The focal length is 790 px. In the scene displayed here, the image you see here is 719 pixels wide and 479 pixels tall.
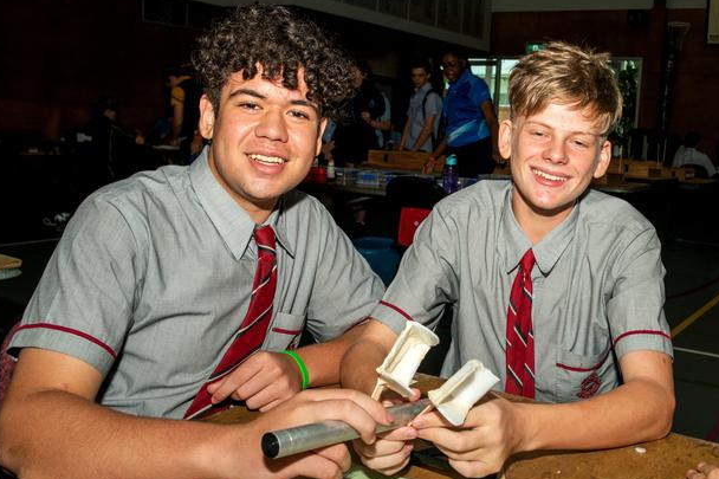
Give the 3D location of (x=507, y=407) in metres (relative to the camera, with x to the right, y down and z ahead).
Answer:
(0.21, 0.24, 1.14)

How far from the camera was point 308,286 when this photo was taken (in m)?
1.68

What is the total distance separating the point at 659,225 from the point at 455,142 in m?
3.37

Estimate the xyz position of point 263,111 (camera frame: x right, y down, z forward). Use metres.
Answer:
(-0.19, -0.25, 1.53)

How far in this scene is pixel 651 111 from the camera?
1537cm

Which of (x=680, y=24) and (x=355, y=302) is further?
(x=680, y=24)

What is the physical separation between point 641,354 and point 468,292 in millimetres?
440

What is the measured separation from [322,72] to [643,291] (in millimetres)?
771

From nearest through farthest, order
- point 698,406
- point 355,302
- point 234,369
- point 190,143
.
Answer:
point 234,369, point 355,302, point 698,406, point 190,143

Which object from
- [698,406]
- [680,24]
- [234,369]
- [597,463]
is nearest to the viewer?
[597,463]

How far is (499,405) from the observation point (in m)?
1.13

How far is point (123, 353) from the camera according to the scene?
141 cm

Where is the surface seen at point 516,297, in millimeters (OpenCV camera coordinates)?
(331, 122, 1683)

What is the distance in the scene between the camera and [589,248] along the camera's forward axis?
172 cm

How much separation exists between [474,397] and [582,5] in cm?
1635

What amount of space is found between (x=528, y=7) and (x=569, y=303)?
16038 mm

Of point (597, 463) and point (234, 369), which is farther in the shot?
point (234, 369)

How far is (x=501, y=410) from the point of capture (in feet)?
3.62

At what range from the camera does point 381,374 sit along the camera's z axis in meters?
1.03

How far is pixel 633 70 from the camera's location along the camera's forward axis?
15.6 m

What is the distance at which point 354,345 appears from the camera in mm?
1584

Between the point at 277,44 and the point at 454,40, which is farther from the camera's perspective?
the point at 454,40

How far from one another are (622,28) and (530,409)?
624 inches
